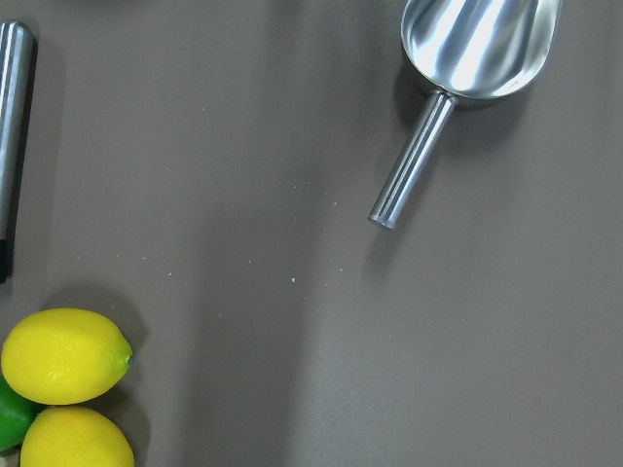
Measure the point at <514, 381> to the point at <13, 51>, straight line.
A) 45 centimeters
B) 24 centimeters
A)
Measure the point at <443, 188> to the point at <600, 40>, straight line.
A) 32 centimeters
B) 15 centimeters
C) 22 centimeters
B)
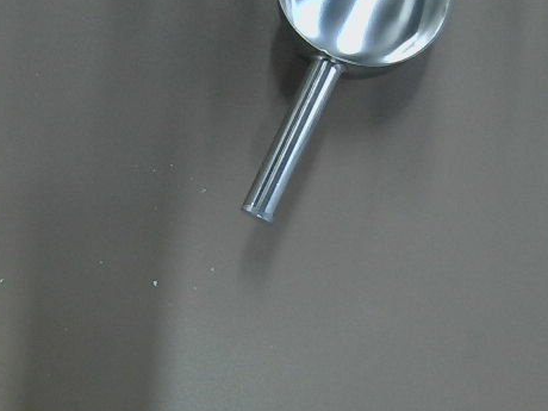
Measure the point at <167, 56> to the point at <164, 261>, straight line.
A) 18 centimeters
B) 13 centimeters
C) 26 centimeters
B)
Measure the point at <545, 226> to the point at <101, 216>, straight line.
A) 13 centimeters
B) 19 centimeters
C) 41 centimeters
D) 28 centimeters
D)
